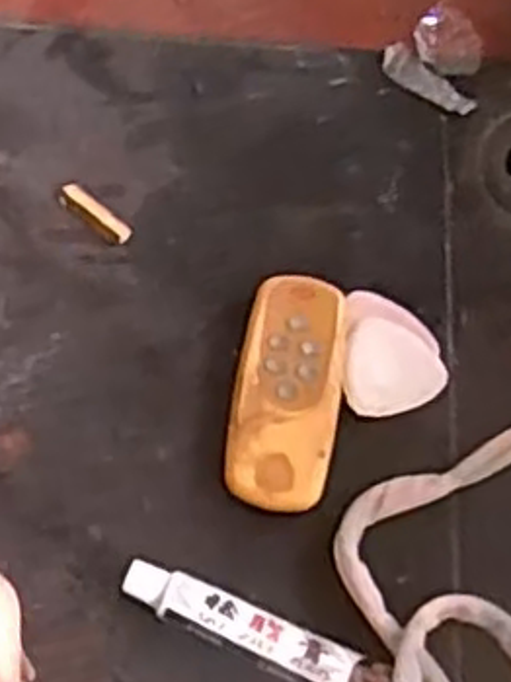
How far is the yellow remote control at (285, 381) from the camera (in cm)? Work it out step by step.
Edge pixels: (308, 275), (268, 512)
Real span across the view ≈ 10.4 cm
Apparent span = √((308 − 268)² + (512 − 275)²) = 240 px
Focal length ≈ 1110 px
Depth = focal length × real span / apparent span = 1110 × 10.4 / 240 = 48.1 cm
